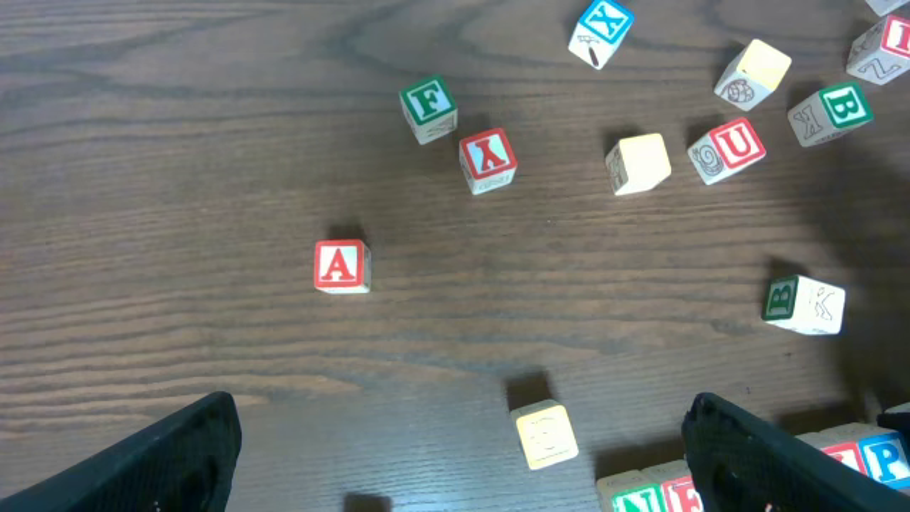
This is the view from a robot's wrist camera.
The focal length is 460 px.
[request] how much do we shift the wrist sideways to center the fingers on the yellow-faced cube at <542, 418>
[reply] Right by 2.0 inches.
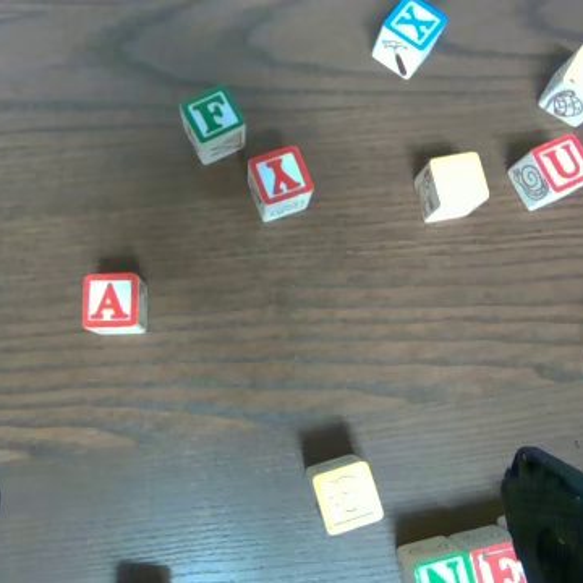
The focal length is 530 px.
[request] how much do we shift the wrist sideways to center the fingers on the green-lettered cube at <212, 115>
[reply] Left by 0.8 inches.
